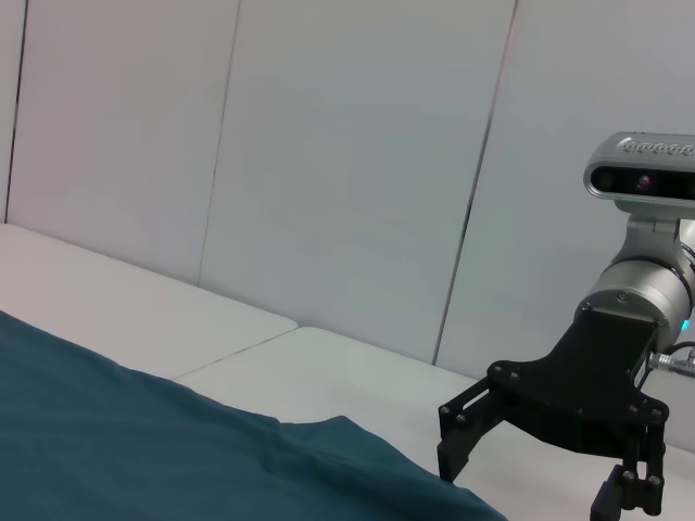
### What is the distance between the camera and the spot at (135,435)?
Close to 53.7 centimetres.

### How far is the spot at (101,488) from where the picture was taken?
I'd estimate 45.9 centimetres.

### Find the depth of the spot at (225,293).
Approximately 100.8 centimetres.

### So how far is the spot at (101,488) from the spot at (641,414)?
35.2 centimetres

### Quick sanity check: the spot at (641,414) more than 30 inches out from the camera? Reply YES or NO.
NO

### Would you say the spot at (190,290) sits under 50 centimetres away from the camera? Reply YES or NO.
NO

